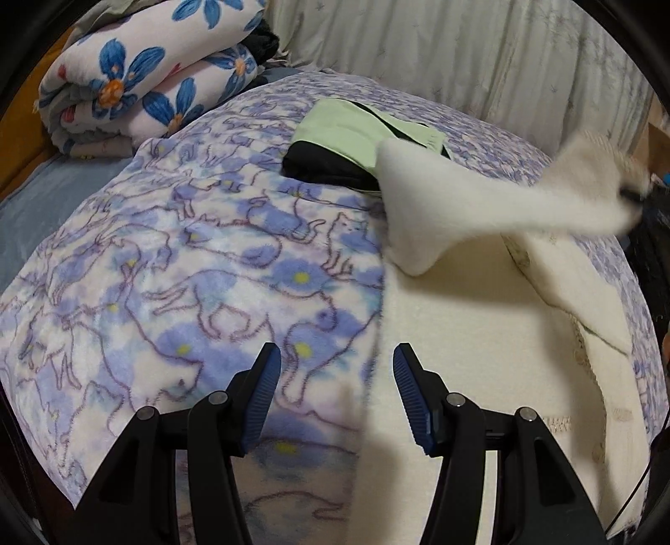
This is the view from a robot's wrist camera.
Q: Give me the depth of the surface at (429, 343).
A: 19.5 centimetres
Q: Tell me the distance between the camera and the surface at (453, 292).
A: 23.3 centimetres
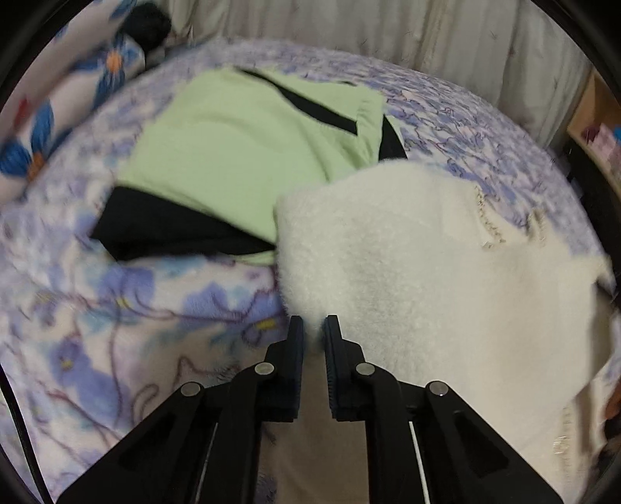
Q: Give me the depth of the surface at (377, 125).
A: 22.4 centimetres
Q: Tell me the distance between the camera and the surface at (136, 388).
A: 10.0 centimetres
